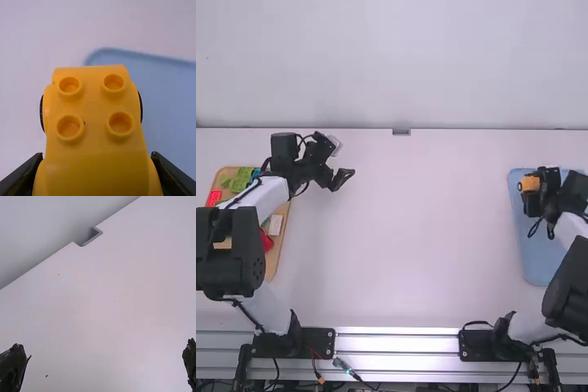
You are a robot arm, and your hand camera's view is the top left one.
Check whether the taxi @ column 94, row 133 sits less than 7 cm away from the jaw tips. yes
